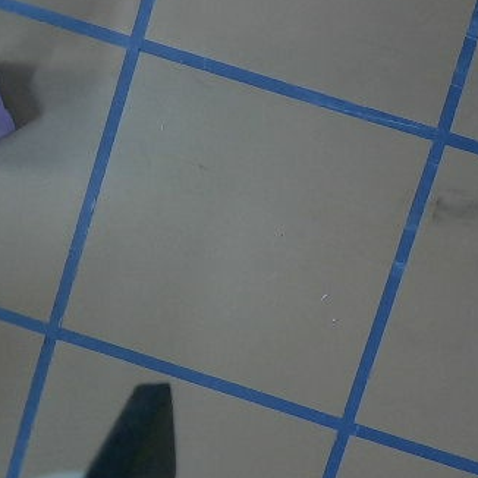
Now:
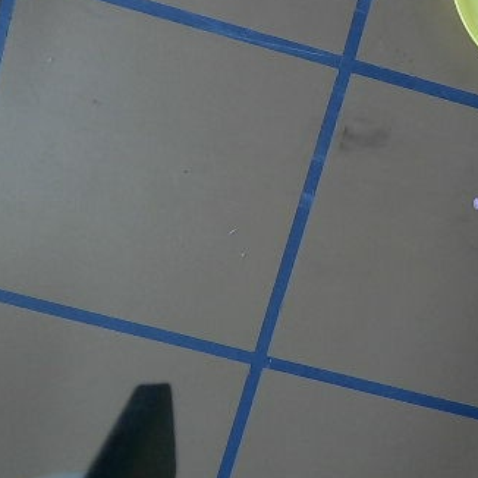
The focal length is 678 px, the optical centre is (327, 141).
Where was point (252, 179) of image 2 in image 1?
[346, 246]
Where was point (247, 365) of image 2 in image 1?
[334, 431]
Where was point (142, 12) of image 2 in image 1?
[249, 84]
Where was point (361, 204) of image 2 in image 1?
[452, 275]
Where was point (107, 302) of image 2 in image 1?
[202, 360]
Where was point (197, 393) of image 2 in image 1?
[284, 456]
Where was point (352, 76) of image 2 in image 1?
[446, 148]
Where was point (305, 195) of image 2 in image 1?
[397, 264]
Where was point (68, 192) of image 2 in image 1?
[171, 252]
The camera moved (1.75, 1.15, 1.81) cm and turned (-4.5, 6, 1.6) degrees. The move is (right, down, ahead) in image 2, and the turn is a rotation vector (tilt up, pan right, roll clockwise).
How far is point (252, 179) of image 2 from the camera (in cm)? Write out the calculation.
Same point in image 1: (346, 246)
Lens distortion: small
With the camera's turn undone = (346, 246) rotated by (4.5, -6, -1.6) degrees = (277, 193)
Parallax in x = 277 − 252 = 25 px
Pixels from centre = 277 − 327 = -50 px
Depth = (focal length × move right − pixels from centre × move ahead) / parallax = (678 × 1.75 − (-50) × 1.81) / 25 = (1186.5 − (-90.5)) / 25 = 1277 / 25 = 51.1 cm
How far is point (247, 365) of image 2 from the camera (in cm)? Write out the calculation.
Same point in image 1: (334, 431)
Lens distortion: small
With the camera's turn undone = (334, 431) rotated by (4.5, -6, -1.6) degrees = (271, 372)
Parallax in x = 271 − 247 = 24 px
Pixels from centre = 271 − 327 = -56 px
Depth = (focal length × move right − pixels from centre × move ahead) / parallax = (678 × 1.75 − (-56) × 1.81) / 24 = (1186.5 − (-101.36)) / 24 = 1287.86 / 24 = 53.7 cm
